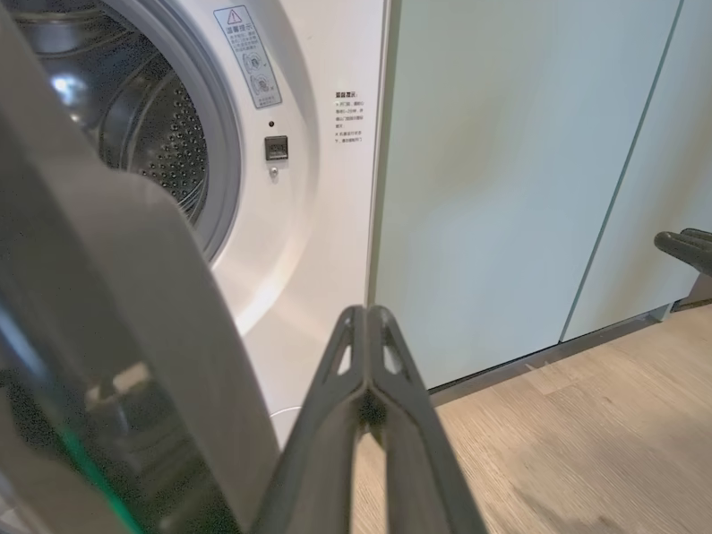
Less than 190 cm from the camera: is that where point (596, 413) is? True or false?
true

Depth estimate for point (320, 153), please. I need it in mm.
402 mm

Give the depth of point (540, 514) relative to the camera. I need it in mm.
613 mm

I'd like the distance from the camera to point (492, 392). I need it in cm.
81.2 cm

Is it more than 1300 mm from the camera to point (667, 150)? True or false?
false

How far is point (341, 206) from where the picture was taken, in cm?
44.3 cm

